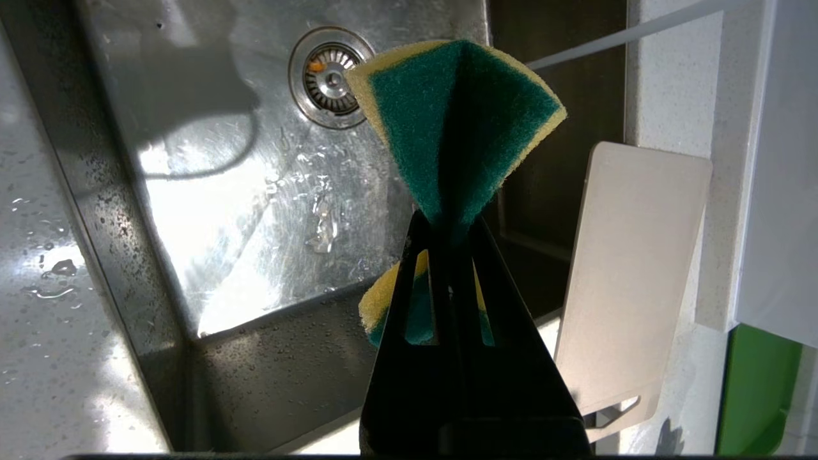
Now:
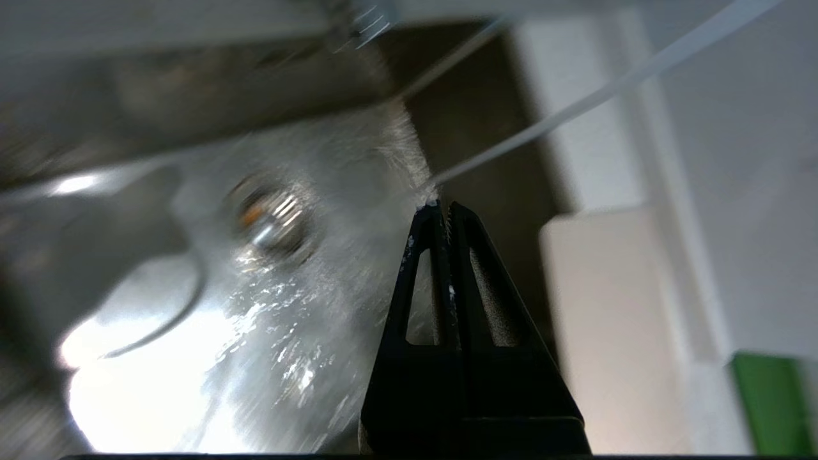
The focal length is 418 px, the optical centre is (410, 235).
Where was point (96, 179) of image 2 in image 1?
out of view
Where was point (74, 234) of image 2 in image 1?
[156, 39]
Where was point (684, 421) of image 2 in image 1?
[664, 368]
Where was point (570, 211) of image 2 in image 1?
[631, 140]
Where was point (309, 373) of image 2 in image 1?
[337, 226]
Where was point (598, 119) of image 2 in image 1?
[694, 51]
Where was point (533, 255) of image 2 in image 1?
[576, 178]
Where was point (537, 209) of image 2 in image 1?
[595, 132]
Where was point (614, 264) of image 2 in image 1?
[653, 206]
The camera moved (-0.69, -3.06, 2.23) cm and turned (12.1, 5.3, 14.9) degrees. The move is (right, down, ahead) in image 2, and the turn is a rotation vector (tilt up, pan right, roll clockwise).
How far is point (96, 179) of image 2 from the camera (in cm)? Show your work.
In image 1: out of view, so can't triangulate
Depth by eye ~ 39.0 cm
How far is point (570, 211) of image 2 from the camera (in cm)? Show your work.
In image 1: (631, 140)
Lens distortion: small
Corrected for the turn = (631, 140) rotated by (-12.1, -5.3, -14.9) degrees = (559, 186)
Shift in y = 186 - 211 = -25 px
Pixels from centre = 186 - 235 = -49 px
Depth = (focal length * move down - pixels from centre * move ahead) / shift = (418 * (-3.06) - (-49) * 2.23) / (-25) = (-1279.08 - (-109.27)) / (-25) = -1169.81 / (-25) = 46.8 cm
